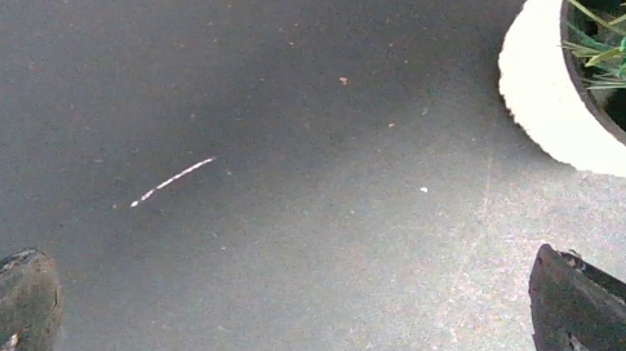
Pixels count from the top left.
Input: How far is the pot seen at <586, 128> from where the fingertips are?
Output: 5.5 in from the fingertips.
